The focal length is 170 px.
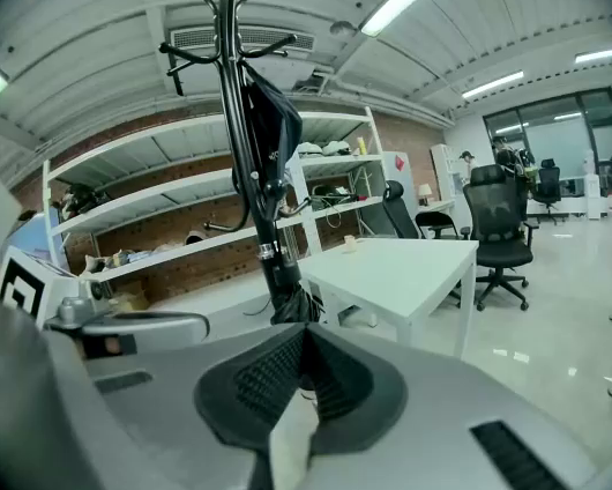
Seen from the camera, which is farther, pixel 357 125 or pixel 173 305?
pixel 357 125

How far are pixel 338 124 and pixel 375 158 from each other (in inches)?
20.36

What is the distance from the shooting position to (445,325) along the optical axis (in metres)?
1.049

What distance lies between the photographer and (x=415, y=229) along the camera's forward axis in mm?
1548

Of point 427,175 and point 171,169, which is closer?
point 171,169

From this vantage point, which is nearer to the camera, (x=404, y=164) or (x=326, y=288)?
(x=326, y=288)

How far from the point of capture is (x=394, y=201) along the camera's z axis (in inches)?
59.57

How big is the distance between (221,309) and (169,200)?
983mm

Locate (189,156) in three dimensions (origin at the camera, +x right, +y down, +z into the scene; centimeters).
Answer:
(-114.7, -86.3, 142.7)

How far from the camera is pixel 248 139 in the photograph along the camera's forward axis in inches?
9.95

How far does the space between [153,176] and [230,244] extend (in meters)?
1.064

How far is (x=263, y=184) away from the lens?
0.877ft

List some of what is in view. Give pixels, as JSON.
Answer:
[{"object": "rack", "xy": [229, 76]}]

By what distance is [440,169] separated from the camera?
120.96 inches

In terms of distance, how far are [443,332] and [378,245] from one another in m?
0.857

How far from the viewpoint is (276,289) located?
0.289 metres

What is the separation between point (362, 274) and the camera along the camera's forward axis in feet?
2.140

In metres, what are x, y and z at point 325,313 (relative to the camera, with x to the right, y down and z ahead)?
(0.163, 0.595, 1.449)
